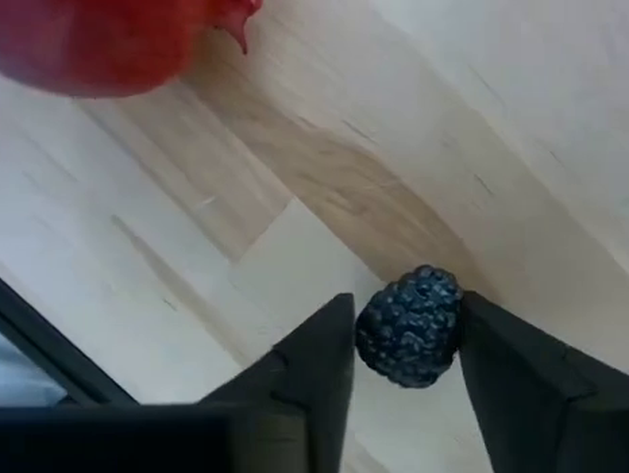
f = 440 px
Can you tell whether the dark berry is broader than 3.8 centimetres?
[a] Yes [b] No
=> [b]
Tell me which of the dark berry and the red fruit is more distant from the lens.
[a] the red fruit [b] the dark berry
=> [b]
